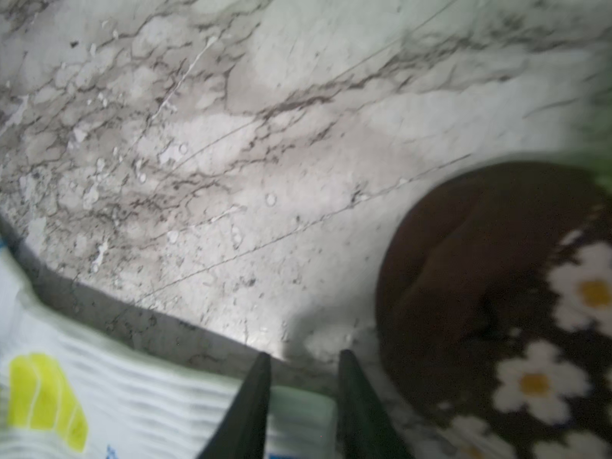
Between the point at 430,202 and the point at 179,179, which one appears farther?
the point at 179,179

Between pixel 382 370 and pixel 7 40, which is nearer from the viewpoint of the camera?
pixel 382 370

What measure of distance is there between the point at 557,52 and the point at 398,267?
0.081 m

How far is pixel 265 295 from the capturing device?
11.0 cm

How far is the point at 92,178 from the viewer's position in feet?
0.479

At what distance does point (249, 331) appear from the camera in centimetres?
11.2

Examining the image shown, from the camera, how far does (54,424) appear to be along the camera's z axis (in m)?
0.145

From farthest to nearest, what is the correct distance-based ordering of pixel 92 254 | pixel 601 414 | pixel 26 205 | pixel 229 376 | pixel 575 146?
pixel 26 205
pixel 92 254
pixel 229 376
pixel 575 146
pixel 601 414

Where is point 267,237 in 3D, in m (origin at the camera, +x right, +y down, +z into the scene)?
(-0.017, 0.003, 0.111)

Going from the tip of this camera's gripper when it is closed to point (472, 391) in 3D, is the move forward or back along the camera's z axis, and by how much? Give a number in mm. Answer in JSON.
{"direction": "back", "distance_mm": 26}

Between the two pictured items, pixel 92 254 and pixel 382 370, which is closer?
pixel 382 370

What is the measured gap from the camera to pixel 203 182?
122 mm

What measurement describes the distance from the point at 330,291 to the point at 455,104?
0.255 feet

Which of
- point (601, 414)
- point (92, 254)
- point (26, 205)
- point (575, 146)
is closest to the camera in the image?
point (601, 414)

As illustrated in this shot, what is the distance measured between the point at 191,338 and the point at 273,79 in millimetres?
117

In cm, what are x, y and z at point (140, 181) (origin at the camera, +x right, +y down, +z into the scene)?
(-8.7, -2.4, 13.4)

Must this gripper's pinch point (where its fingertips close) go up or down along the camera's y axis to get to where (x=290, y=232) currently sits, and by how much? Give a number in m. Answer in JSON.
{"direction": "up", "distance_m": 0.047}

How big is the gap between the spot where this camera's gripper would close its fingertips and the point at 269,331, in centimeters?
2.2

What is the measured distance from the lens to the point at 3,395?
0.522ft

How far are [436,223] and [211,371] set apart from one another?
0.110 meters

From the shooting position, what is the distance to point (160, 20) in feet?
0.438

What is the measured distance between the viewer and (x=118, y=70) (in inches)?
5.61

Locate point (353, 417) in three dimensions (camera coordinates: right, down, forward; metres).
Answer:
(0.013, 0.049, 0.073)

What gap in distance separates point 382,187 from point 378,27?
5.9cm

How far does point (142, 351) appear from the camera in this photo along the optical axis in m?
0.130

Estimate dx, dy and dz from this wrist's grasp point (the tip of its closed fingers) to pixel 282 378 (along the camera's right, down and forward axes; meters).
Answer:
(-0.010, 0.009, 0.011)

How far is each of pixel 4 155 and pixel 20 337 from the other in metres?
0.118
